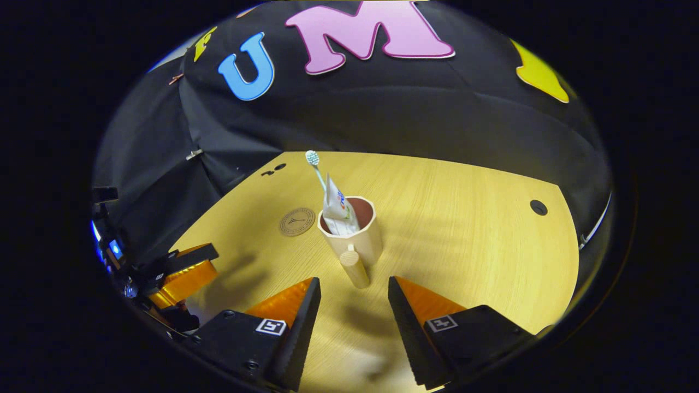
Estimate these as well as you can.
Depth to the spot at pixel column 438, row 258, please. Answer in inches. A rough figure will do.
9 in

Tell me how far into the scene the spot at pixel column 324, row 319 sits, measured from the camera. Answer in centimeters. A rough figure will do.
19 cm

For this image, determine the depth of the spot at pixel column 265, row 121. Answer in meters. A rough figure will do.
0.59 m

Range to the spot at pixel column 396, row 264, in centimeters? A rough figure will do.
24 cm

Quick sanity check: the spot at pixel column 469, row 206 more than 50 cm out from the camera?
no

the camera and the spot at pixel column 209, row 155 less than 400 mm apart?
no

